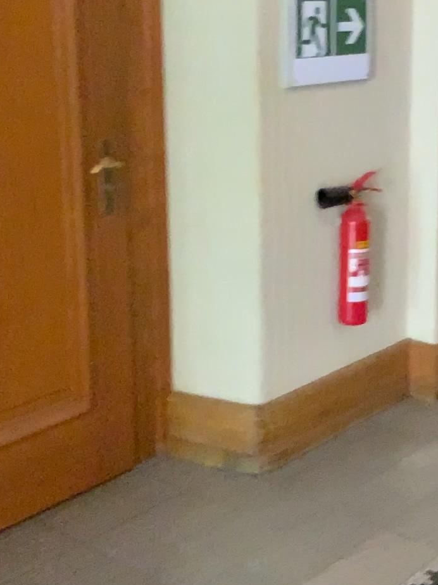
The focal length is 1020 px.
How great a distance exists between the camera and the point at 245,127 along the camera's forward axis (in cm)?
307

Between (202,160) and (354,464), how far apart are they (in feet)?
3.65

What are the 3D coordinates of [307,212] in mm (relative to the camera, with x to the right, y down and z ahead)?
(292, -264, 3348)

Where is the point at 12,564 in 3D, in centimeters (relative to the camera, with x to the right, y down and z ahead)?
(-55, 72, 286)

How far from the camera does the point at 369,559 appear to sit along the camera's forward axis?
282 cm

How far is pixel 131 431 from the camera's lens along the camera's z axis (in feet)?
11.3

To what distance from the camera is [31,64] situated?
283 cm

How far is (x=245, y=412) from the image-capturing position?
3.32 meters

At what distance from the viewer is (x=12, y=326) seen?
2.96 m

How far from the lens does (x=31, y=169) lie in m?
2.91

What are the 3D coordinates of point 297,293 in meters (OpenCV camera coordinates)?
(0.26, 0.00, 3.38)

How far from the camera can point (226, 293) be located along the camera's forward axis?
10.6 ft

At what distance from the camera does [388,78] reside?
11.5 ft
